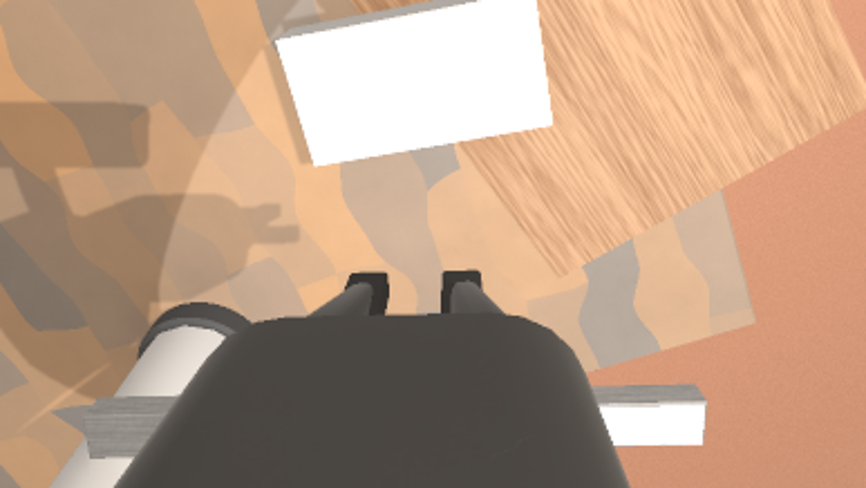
With the gripper as reference, pixel (462, 236) sits to the right.
Measured from the fingertips, the box at (419, 74) is 20 cm away.
To line up with pixel (670, 200), the gripper must shift right.
